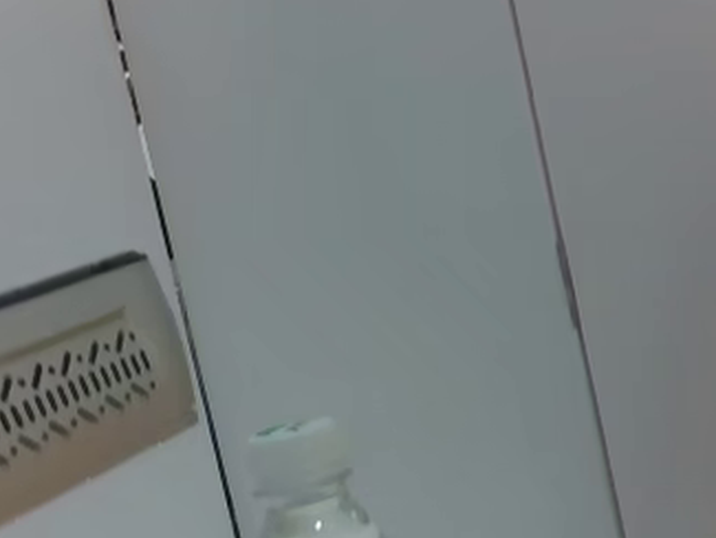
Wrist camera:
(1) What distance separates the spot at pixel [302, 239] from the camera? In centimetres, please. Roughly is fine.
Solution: 87 cm from the camera.
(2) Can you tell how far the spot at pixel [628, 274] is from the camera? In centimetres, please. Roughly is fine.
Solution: It's roughly 66 cm from the lens.
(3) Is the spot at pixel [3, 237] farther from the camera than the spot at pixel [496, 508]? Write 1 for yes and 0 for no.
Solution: 1
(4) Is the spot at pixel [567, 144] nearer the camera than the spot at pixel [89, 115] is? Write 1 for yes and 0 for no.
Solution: 1
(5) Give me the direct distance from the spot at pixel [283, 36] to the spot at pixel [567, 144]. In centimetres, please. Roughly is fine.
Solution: 24 cm or so.
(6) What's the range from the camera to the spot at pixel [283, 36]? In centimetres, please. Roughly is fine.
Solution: It's 85 cm away.
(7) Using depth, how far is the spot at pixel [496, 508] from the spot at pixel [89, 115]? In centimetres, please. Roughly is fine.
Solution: The distance is about 43 cm.
